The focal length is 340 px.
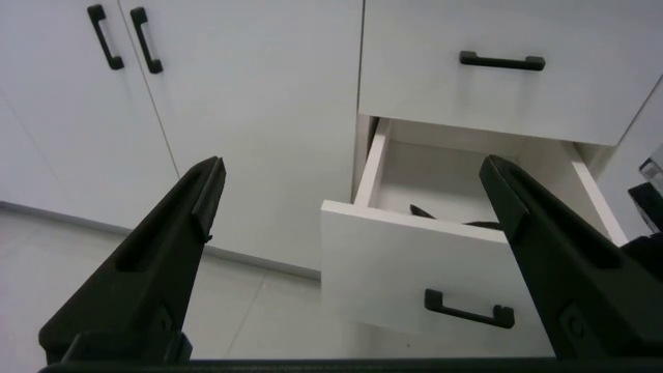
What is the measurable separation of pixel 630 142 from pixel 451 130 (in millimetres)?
301

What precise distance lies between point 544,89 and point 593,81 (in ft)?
0.18

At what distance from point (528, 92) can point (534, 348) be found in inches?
13.20

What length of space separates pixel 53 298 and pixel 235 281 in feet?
1.52

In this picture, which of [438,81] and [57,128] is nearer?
[438,81]

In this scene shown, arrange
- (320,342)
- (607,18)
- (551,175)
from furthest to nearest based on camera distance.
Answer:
(320,342) > (551,175) > (607,18)

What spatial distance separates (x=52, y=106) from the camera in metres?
0.70

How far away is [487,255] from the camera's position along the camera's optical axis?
1.142ft

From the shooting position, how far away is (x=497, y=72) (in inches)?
17.87

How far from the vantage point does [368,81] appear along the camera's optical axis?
50.3cm

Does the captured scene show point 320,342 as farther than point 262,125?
Yes

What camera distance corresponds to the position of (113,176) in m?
0.79

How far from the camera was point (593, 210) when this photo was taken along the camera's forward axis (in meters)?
0.44

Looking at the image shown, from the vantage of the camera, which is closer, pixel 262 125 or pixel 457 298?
pixel 457 298

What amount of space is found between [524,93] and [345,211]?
310mm

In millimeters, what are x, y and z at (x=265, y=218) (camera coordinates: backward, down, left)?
(-738, 54, 137)

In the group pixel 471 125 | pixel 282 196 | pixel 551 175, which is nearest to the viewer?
pixel 471 125

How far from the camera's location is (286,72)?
0.53 m

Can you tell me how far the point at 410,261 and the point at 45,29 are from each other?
72.0cm

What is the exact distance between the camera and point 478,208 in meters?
0.63

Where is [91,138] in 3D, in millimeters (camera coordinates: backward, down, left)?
(-727, -118, 508)

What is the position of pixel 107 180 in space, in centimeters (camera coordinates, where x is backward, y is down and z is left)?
(-80.2, -3.0, 52.3)

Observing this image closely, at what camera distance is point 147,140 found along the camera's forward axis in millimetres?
687
